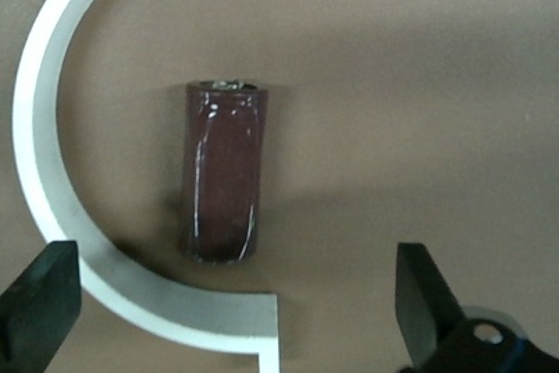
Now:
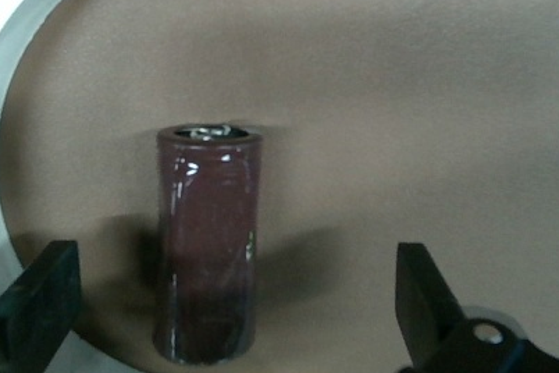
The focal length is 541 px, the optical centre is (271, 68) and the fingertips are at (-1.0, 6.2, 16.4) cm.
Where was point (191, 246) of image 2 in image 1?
[210, 170]
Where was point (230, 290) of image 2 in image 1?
[239, 207]
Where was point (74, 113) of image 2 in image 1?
[119, 68]
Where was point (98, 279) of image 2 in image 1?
[133, 202]
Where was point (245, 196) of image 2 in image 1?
[254, 134]
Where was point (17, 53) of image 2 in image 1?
[77, 18]
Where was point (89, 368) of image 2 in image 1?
[123, 267]
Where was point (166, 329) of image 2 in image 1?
[188, 234]
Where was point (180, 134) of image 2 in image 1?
[204, 84]
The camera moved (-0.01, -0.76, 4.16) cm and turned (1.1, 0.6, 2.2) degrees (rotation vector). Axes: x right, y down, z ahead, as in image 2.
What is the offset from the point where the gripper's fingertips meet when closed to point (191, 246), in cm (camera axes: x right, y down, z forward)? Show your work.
Match in image 1: (210, 170)
Lens distortion: small
With the camera's turn undone = (210, 170) rotated by (-1.1, -0.6, -2.2) degrees = (208, 183)
Parallax in y = 183 - 246 = -63 px
Pixels from centre = 183 - 68 = 115 px
Depth = (focal length * move down - pixels from centre * move ahead) / parallax = (541 * (-0.76) - 115 * 4.16) / (-63) = (-411.16 - 478.4) / (-63) = -889.56 / (-63) = 14.1 cm
Right of the camera = (x - centre x) * depth / focal length = (191 - 271) * 14.1 / 541 = -2.1 cm
Down from the camera = (y - centre y) * depth / focal length = (246 - 68) * 14.1 / 541 = 4.6 cm
Offset = (right, down, depth) - fingertips = (-2.1, 4.6, 14.1) - (-1.0, 6.2, 16.4) = (-1.1, -1.6, -2.3) cm
Between the fingers? maybe
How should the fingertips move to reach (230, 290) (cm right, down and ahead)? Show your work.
Match in image 1: (239, 207)
Lens distortion: small
With the camera's turn undone = (239, 207) rotated by (-1.1, -0.6, -2.2) degrees = (239, 219)
Parallax in y = 219 - 290 = -71 px
Pixels from centre = 219 - 68 = 151 px
Depth = (focal length * move down - pixels from centre * move ahead) / parallax = (541 * (-0.76) - 151 * 4.16) / (-71) = (-411.16 - 628.16) / (-71) = -1039.32 / (-71) = 14.6 cm
Right of the camera = (x - centre x) * depth / focal length = (230 - 271) * 14.6 / 541 = -1.1 cm
Down from the camera = (y - centre y) * depth / focal length = (290 - 68) * 14.6 / 541 = 6.0 cm
Offset = (right, down, depth) - fingertips = (-1.1, 6.0, 14.6) - (-1.0, 6.2, 16.4) = (-0.1, -0.2, -1.8) cm
Between the fingers? yes
